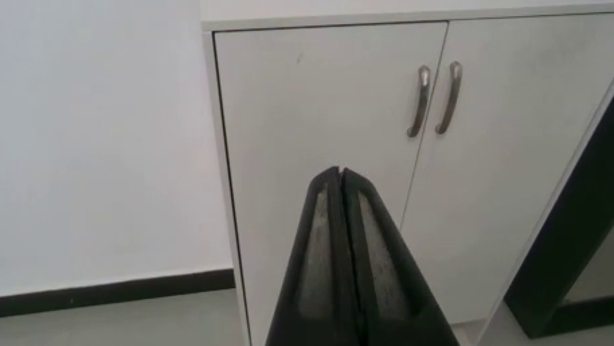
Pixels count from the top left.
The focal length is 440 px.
Question: Does the point at 468,333 lie farther from the camera than the point at 411,30?
Answer: Yes

Question: Check if the point at 15,225 is closer to camera than the point at 274,113.
Answer: No

Question: What's nearer the camera in this picture, the point at 203,298 or the point at 450,263? Answer in a sentence.
Answer: Weighing the point at 203,298 against the point at 450,263 for camera distance, the nearer is the point at 450,263.

Question: How far off is the point at 610,50 from whoever took this picture? No need to be exact. Answer in a sentence.
Answer: The camera's distance to the point at 610,50 comes out to 0.62 m.

